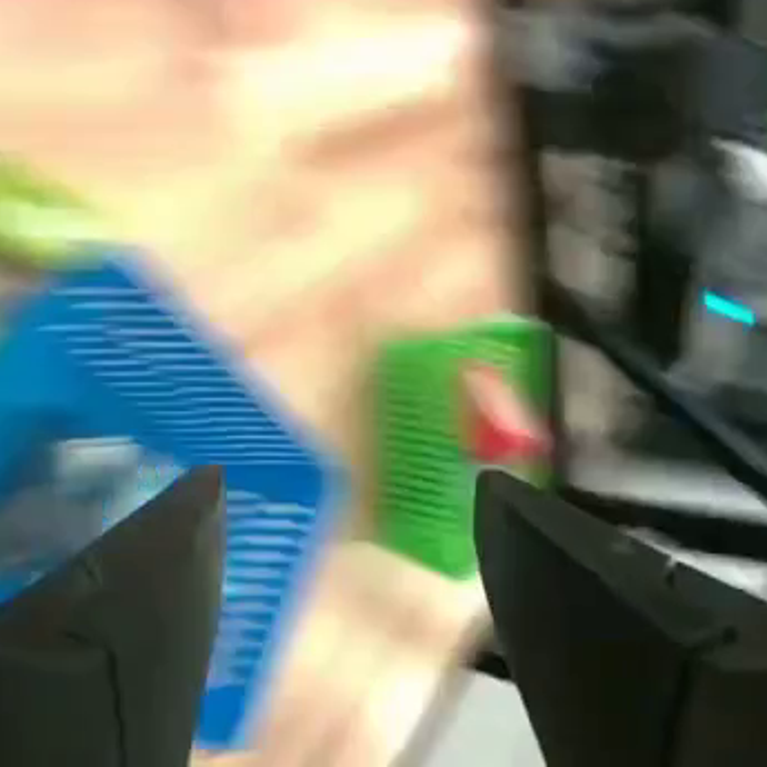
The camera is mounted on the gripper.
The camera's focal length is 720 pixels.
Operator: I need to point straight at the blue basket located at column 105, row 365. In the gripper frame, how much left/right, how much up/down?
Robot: Left by 8.1 centimetres, down by 3.7 centimetres.
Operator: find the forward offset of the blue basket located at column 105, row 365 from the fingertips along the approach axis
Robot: ~17.0 centimetres.
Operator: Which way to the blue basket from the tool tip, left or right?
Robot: Left.
